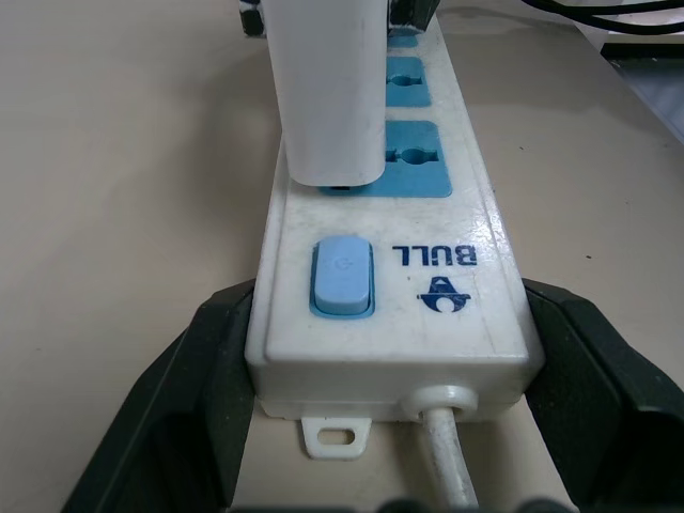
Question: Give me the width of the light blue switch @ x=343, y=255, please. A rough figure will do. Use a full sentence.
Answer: A grasp on the light blue switch @ x=343, y=255 requires a jaw opening of about 1 cm.

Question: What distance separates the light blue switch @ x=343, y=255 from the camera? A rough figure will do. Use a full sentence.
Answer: Seen from the camera, the light blue switch @ x=343, y=255 lies at a depth of 9 cm.

